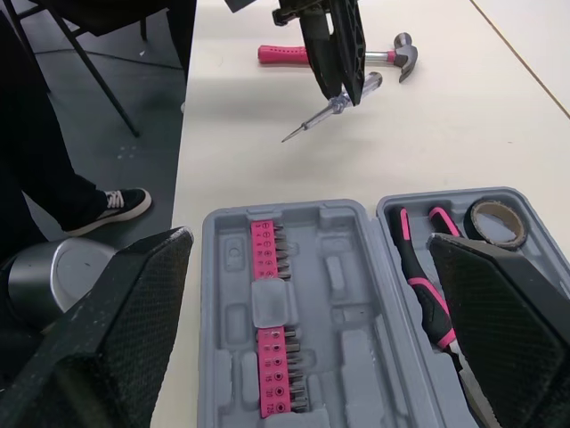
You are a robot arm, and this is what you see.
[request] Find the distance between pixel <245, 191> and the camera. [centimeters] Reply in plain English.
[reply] Seen from the camera, pixel <245, 191> lies at a depth of 29.0 centimetres.
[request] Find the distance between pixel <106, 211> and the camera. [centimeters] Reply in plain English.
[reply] Seen from the camera, pixel <106, 211> lies at a depth of 108.2 centimetres.
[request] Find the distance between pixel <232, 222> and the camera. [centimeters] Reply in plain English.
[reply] Seen from the camera, pixel <232, 222> lies at a depth of 25.6 centimetres.
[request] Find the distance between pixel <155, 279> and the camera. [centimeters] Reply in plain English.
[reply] Seen from the camera, pixel <155, 279> lies at a depth of 7.4 centimetres.
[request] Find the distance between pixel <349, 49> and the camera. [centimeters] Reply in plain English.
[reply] Seen from the camera, pixel <349, 49> lies at a depth of 23.3 centimetres.
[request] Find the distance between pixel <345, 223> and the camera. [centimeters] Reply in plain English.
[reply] Seen from the camera, pixel <345, 223> lies at a depth of 25.5 centimetres.
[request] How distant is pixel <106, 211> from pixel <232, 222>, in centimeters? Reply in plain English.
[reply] The segment joining pixel <232, 222> and pixel <106, 211> has a length of 97.3 centimetres.
